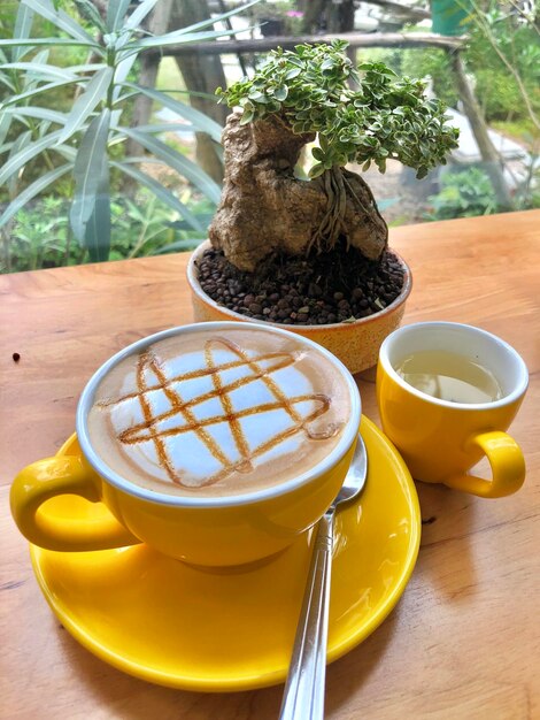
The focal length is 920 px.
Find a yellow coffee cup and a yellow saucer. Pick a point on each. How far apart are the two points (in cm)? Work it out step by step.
Yellow coffee cup: at (176, 512), depth ≈ 33.7 cm
Yellow saucer: at (233, 604), depth ≈ 37.1 cm
Offset across the image ≈ 4.7 cm
Depth offset = 37.1 − 33.7 = 3.4 cm
Total distance = √(offset across the image² + depth offset²) = √(4.7² + 3.4²) = 5.8 cm
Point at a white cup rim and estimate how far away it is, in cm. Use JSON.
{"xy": [214, 500], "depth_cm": 33.6}
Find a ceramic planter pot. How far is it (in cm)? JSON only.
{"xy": [332, 335], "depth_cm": 47.3}
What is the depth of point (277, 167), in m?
0.488
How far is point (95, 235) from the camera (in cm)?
64.9
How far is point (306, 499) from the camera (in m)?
0.351
